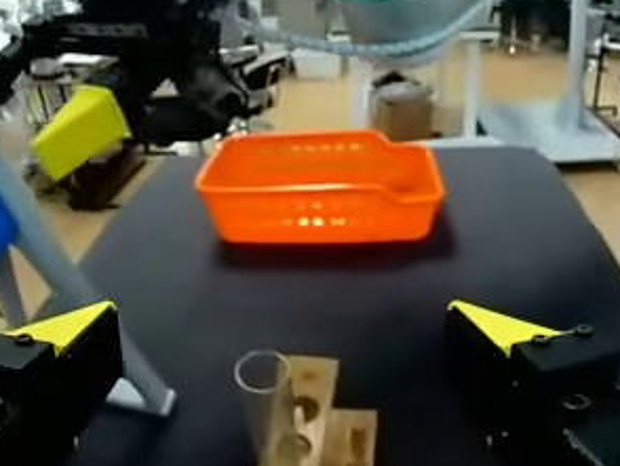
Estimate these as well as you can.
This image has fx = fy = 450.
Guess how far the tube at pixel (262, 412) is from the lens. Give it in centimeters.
16.6
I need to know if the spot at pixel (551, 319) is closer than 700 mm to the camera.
yes
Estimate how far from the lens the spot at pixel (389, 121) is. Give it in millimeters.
2269
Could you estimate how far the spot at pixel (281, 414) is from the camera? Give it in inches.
6.7
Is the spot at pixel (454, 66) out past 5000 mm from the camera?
no
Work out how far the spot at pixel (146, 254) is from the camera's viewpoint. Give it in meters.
0.564
